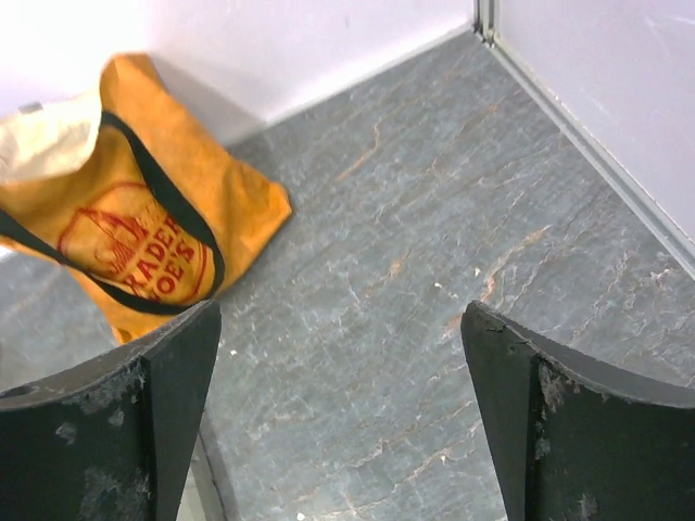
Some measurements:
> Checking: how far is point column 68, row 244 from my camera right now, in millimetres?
Estimated at 418 millimetres.
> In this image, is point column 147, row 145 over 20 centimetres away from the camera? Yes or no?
Yes
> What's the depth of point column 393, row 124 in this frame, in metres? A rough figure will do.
0.63 metres or so.
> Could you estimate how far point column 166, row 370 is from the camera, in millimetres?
106 millimetres, roughly.
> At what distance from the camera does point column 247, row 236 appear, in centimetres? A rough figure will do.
Its depth is about 57 centimetres.
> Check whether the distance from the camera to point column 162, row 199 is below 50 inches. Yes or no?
Yes
